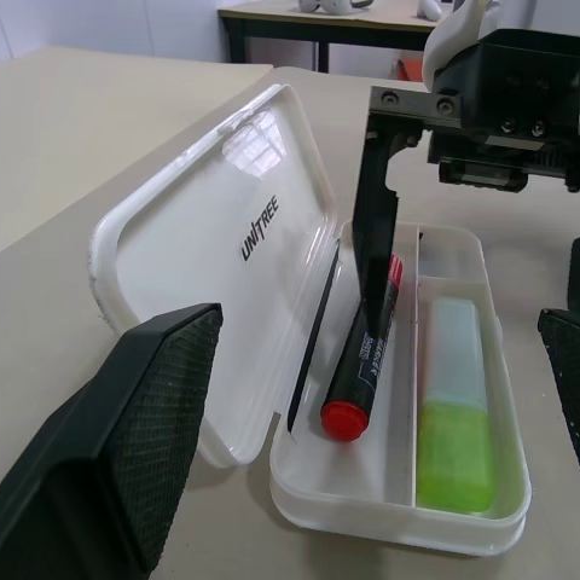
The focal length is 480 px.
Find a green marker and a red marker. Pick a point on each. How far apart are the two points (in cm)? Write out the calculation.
Green marker: at (454, 462), depth ≈ 16.6 cm
Red marker: at (347, 405), depth ≈ 17.4 cm
Offset in the image plane ≈ 4.2 cm
Depth offset = 17.4 − 16.6 = 0.8 cm
Straight-line distance = √(offset in the image plane² + depth offset²) = √(4.2² + 0.8²) = 4.3 cm
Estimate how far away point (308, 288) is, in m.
0.246
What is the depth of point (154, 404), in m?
0.068
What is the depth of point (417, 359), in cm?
21.4
